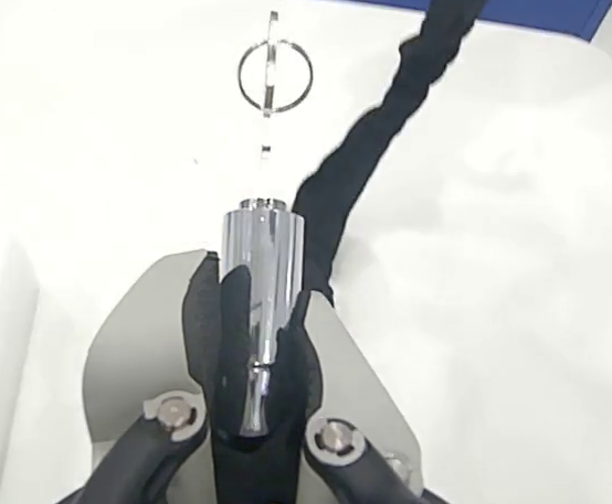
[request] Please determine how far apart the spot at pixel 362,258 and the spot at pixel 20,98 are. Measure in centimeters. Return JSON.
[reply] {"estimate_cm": 26.5}
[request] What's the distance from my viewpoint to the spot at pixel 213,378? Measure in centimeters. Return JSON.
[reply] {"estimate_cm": 10.5}
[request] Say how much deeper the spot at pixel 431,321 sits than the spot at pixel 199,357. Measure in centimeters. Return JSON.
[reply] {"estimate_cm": 19.3}
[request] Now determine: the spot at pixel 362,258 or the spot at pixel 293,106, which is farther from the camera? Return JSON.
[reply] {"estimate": "spot at pixel 293,106"}
